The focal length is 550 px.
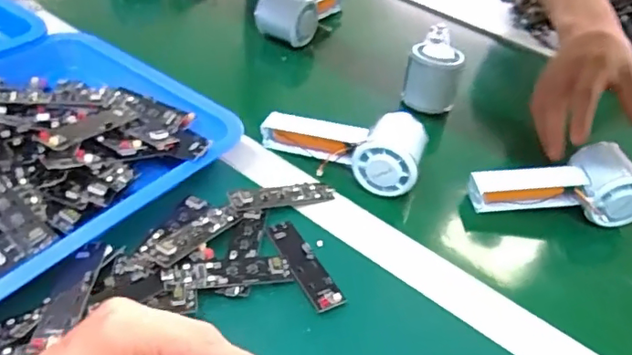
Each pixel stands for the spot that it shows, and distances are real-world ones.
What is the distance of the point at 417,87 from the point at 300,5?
0.17 metres

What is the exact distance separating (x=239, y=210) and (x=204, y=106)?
12.9 centimetres

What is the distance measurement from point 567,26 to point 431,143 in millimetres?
188

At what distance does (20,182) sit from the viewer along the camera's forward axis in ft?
1.33

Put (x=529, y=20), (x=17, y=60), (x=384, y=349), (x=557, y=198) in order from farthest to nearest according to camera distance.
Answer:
(x=529, y=20) > (x=17, y=60) > (x=557, y=198) > (x=384, y=349)

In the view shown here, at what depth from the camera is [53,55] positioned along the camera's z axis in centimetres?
57.3

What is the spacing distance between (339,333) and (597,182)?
0.876 feet

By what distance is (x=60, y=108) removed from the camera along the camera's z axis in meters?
0.49

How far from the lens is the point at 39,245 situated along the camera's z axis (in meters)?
0.38

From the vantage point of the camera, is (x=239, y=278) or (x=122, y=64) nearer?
(x=239, y=278)

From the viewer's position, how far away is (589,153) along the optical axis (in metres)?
0.50

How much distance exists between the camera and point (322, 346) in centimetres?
37.7

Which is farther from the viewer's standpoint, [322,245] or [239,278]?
[322,245]

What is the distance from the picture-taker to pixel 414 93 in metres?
0.60

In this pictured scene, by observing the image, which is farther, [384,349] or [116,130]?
[116,130]

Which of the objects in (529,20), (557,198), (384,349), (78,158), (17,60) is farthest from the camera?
(529,20)

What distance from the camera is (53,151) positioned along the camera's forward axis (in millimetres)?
433

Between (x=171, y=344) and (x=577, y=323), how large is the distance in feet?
1.23

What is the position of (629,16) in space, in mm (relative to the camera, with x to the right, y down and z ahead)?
(415, -212, 728)

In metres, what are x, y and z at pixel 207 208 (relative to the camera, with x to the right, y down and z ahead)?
(-0.088, 0.025, 0.452)

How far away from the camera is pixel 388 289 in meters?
0.42

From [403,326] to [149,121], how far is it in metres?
0.28

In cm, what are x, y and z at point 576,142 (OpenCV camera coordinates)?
(23.8, -3.2, 49.9)
